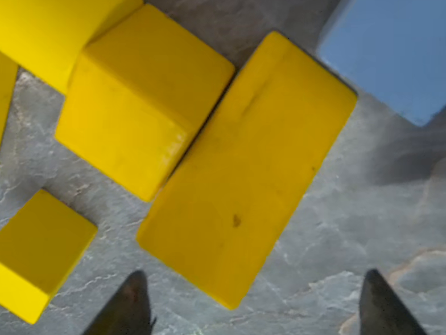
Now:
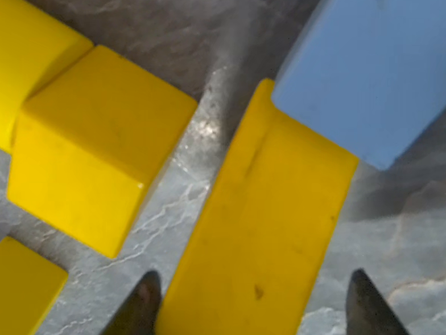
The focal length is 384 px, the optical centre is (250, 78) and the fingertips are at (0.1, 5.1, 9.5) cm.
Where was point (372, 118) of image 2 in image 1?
[414, 74]
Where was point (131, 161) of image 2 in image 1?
[178, 110]
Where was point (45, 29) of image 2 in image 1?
out of view
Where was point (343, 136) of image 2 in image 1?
[384, 93]
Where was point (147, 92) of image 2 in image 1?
[191, 48]
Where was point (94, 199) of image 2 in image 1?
[138, 145]
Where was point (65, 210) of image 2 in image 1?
[110, 154]
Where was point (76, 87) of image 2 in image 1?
[129, 38]
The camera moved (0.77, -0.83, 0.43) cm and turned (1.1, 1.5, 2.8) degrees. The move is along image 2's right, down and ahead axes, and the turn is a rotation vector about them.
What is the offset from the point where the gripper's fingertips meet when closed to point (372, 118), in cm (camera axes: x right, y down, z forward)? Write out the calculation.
Same point in image 1: (414, 74)
Lens distortion: small
With the camera's turn undone = (414, 74) rotated by (-1.1, -1.5, -2.8) degrees = (402, 74)
Shift in y = 74 - 118 = -44 px
Pixels from centre = 74 - 78 = -4 px
Depth = (focal length × move down - pixels from centre × move ahead) / shift = (384 × (-0.83) - (-4) × 0.43) / (-44) = (-318.72 - (-1.72)) / (-44) = -317 / (-44) = 7.2 cm
Right of the camera = (x - centre x) × depth / focal length = (372 - 250) × 7.2 / 384 = 2.3 cm
Down from the camera = (y - centre y) × depth / focal length = (118 - 78) × 7.2 / 384 = 0.8 cm
Offset = (right, down, depth) - fingertips = (2.3, 0.8, 7.2) - (0.1, 5.1, 9.5) = (2.2, -4.3, -2.3) cm
If I closed now, would that point be between the fingertips? no
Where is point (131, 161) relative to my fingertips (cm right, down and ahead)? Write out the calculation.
Same point in image 1: (178, 110)
Lens distortion: small, but non-square pixels can throw off triangulation
Depth by eye ≈ 7.9 cm
Right of the camera = (x - centre x) × depth / focal length = (131 - 250) × 7.9 / 384 = -2.4 cm
Down from the camera = (y - centre y) × depth / focal length = (161 - 78) × 7.9 / 384 = 1.7 cm
Offset = (right, down, depth) - fingertips = (-2.4, 1.7, 7.9) - (0.1, 5.1, 9.5) = (-2.5, -3.4, -1.6) cm
If I closed now, would that point be between the fingertips? no
